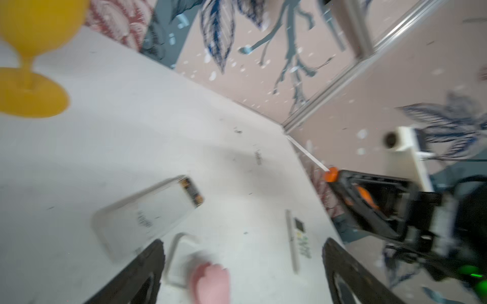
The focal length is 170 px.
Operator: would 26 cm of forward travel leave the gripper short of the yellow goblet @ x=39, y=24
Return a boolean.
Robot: false
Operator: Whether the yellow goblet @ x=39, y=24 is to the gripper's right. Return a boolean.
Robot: false
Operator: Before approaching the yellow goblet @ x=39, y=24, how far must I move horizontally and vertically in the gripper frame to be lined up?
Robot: 17.0 cm to the left, then 11.0 cm up
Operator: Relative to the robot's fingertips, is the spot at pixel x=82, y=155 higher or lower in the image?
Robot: higher
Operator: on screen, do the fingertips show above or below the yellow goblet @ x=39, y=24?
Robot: below
